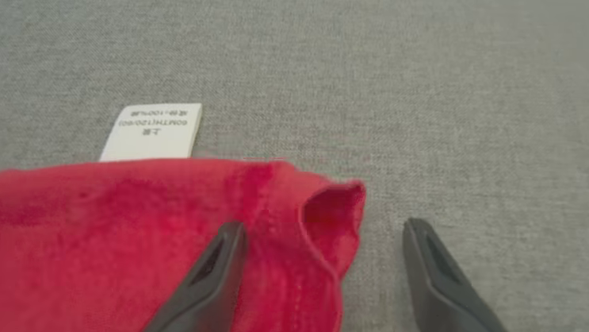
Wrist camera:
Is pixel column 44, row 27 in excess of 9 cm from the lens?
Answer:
yes
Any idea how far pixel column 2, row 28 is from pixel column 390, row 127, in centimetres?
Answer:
17.2 cm
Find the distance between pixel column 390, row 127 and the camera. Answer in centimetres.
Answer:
12.8 cm
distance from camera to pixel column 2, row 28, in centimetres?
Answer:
17.9 cm
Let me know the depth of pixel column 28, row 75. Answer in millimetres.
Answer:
156 mm
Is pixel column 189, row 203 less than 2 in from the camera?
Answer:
no
